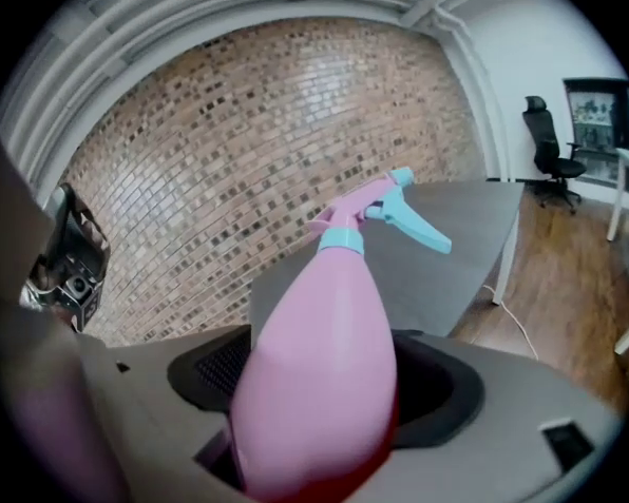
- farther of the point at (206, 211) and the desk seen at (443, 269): the point at (206, 211)
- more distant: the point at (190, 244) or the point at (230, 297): the point at (230, 297)
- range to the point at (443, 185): 0.700 meters
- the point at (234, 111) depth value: 0.686 meters
